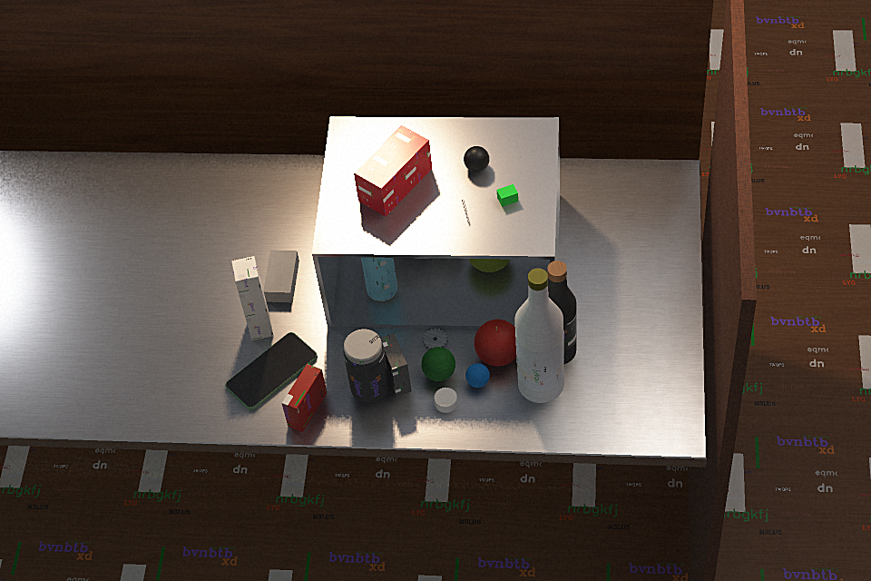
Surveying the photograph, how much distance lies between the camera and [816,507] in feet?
11.51

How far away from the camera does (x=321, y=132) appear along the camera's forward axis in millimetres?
3289

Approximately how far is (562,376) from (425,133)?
472 millimetres

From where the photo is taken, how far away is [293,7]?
301.6cm

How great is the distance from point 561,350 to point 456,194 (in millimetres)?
314

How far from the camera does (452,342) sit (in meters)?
2.85

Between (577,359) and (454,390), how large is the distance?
216 millimetres

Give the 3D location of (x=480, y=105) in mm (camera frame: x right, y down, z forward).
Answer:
(85, -348, 3193)

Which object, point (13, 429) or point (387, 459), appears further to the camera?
point (387, 459)

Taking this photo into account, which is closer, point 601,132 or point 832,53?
point 601,132

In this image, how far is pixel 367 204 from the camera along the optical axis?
9.063 feet

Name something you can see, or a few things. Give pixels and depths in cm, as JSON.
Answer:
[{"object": "box", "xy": [304, 398], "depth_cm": 272.4}]

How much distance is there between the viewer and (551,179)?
9.106ft

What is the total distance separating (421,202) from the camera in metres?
2.77

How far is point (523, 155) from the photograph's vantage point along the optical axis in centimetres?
280.9

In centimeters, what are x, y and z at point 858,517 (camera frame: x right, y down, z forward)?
(87.2, 46.8, 348.7)

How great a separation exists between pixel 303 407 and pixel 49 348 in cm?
48.7

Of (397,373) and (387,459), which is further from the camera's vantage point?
(387,459)
